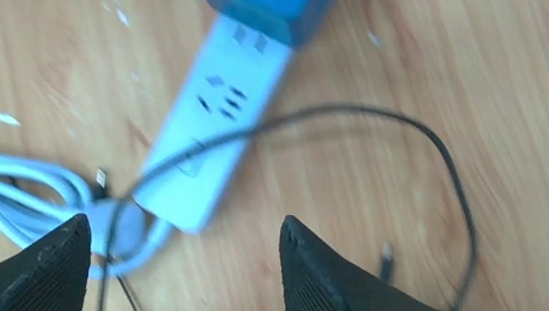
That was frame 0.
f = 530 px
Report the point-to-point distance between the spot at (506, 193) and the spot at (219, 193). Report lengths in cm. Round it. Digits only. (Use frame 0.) 15
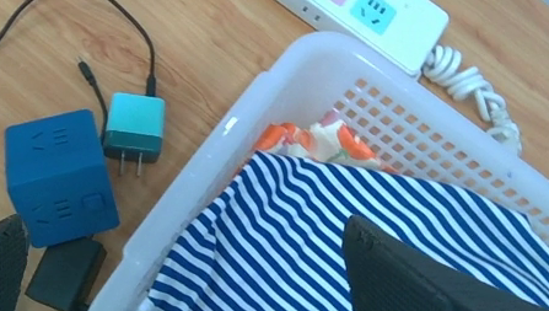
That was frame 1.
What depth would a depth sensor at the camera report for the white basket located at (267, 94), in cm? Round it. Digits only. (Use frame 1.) 33
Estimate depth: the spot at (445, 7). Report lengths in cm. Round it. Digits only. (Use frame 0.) 30
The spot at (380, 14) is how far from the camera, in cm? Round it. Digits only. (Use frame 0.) 31
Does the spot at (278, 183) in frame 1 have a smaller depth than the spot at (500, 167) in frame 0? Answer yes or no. No.
